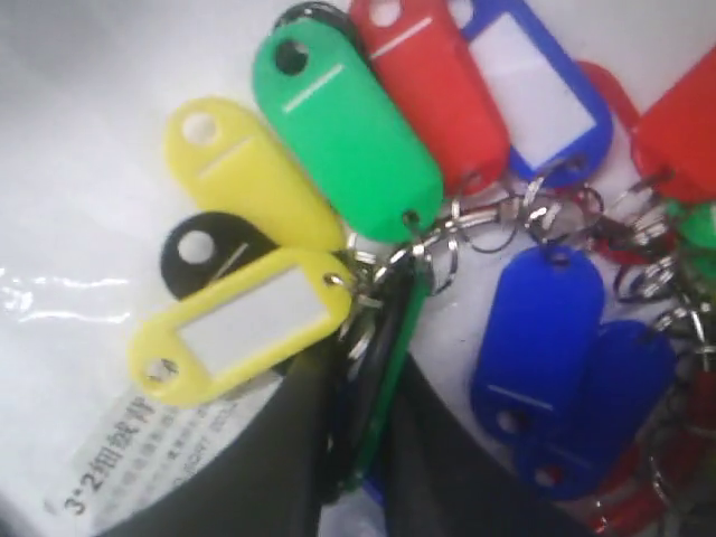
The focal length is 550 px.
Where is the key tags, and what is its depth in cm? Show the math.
Position in the image: (347, 134)
Edge pixels: (274, 32), (403, 212)
Size in pixels = sqrt((403 - 274)^2 + (212 - 32)^2) = 221 px
Actual size ≈ 4.2 cm
Depth = focal length * actual size / size in pixels = 550 * 4.2 / 221 = 10.5 cm
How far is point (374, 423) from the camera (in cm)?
9.8
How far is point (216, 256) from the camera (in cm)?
11.2
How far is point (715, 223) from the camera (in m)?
0.113
